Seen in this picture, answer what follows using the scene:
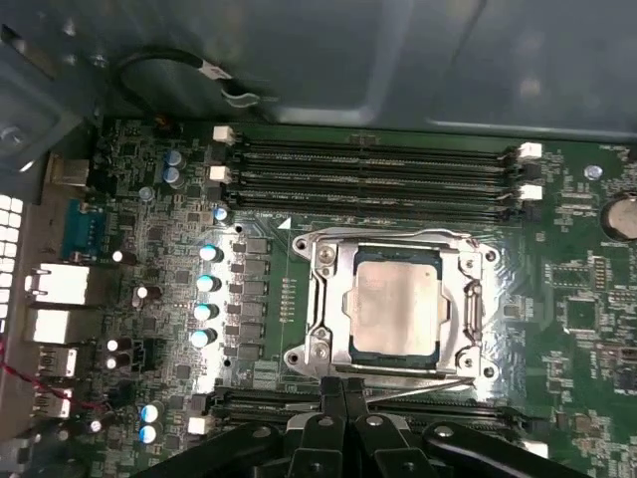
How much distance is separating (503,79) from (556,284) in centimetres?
10.4

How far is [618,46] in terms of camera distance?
0.132 meters

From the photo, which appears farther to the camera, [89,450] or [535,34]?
[89,450]

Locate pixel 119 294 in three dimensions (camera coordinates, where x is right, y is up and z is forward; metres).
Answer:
(-0.098, -0.025, 0.196)

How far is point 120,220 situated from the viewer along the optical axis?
0.202 m

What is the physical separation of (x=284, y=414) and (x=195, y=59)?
0.158m

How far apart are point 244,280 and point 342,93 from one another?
10.0cm

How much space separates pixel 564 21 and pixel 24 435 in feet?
0.846

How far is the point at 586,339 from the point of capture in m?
0.190

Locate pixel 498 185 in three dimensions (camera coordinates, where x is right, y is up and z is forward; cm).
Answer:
(9.1, 2.9, 19.7)

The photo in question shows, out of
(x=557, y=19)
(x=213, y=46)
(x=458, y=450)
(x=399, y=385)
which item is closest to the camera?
(x=458, y=450)

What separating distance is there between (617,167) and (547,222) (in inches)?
1.87

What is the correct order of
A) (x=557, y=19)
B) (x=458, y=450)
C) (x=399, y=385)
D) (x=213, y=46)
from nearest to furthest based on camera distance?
1. (x=458, y=450)
2. (x=557, y=19)
3. (x=213, y=46)
4. (x=399, y=385)

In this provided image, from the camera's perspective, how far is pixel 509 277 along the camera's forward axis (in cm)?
19.5

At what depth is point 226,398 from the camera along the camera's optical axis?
0.607 ft

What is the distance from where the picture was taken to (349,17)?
0.427ft

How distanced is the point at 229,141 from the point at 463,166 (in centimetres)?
11.8

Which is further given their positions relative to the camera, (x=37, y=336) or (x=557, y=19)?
(x=37, y=336)

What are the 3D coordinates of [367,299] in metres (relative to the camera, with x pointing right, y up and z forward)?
(0.024, -0.026, 0.187)

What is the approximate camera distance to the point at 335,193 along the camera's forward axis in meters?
0.200

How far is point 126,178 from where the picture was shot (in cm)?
20.5

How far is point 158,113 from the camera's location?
0.651 ft

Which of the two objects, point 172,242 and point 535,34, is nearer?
point 535,34
